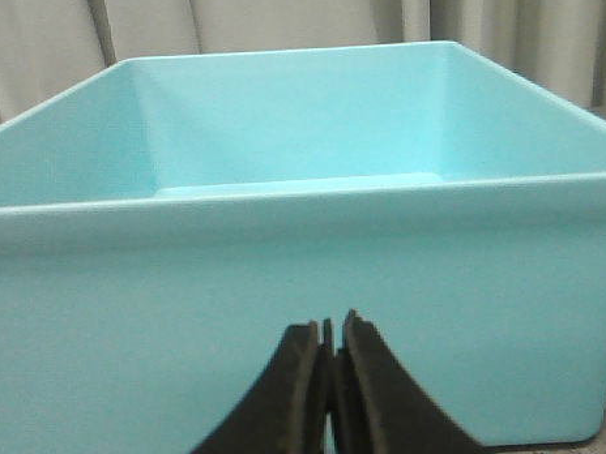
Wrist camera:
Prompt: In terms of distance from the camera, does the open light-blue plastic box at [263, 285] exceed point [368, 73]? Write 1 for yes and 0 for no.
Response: 0

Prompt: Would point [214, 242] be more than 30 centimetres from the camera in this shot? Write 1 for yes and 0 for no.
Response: 0

